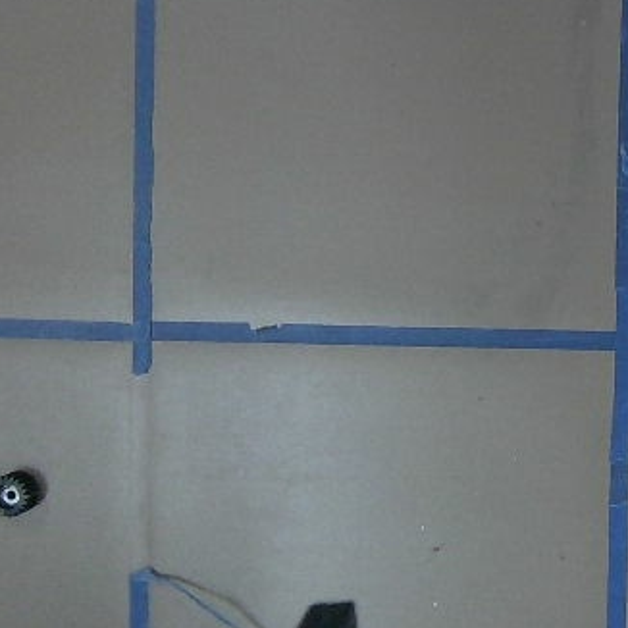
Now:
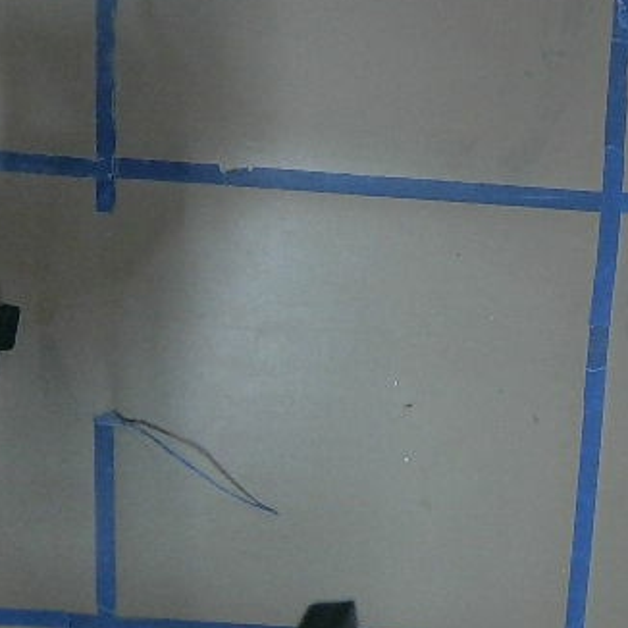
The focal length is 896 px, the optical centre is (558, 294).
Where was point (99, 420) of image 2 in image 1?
[133, 577]
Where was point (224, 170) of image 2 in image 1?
[254, 328]
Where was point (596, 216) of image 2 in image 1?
[610, 355]
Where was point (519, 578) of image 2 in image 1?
out of view
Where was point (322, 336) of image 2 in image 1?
[350, 484]
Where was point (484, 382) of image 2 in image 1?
[509, 522]
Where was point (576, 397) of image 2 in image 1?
[601, 534]
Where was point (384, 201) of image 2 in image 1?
[406, 350]
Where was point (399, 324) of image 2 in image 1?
[424, 469]
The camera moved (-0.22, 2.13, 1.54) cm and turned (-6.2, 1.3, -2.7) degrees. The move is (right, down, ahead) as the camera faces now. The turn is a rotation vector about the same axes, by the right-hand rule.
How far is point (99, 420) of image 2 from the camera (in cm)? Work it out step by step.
Match in image 1: (133, 577)
Lens distortion: small
With the camera's turn undone = (133, 577) rotated by (6.2, -1.3, 2.7) degrees = (109, 456)
Disparity in y = 456 - 420 = 36 px
Pixels from centre = 456 - 294 = 162 px
Depth = (focal length * move down - pixels from centre * move ahead) / disparity = (896 * 2.13 - 162 * 1.54) / 36 = (1908.48 - 249.48) / 36 = 1659 / 36 = 46.1 cm
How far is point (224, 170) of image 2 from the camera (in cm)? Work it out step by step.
Match in image 1: (254, 328)
Lens distortion: small
With the camera's turn undone = (254, 328) rotated by (6.2, -1.3, 2.7) degrees = (231, 216)
Disparity in y = 216 - 170 = 46 px
Pixels from centre = 216 - 294 = -78 px
Depth = (focal length * move down - pixels from centre * move ahead) / disparity = (896 * 2.13 - (-78) * 1.54) / 46 = (1908.48 - (-120.12)) / 46 = 2028.6 / 46 = 44.1 cm
